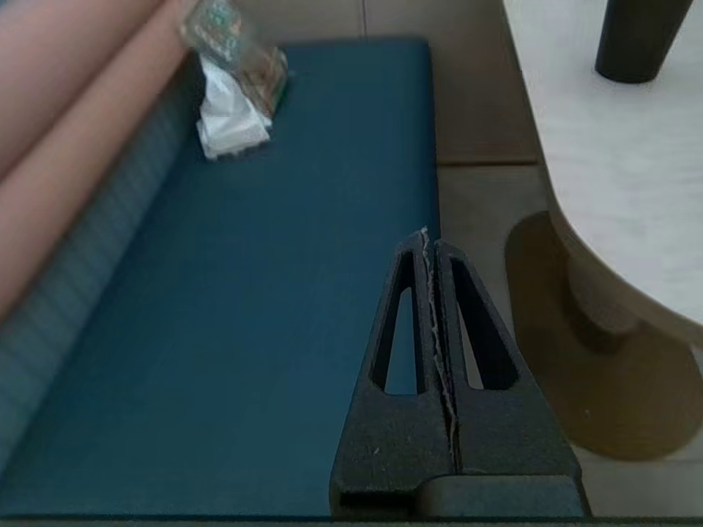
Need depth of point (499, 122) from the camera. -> 141.3 cm
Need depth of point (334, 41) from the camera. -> 122.3 cm
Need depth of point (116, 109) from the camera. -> 69.2 cm
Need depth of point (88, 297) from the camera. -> 68.3 cm
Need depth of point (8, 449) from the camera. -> 55.1 cm
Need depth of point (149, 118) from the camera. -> 84.4 cm
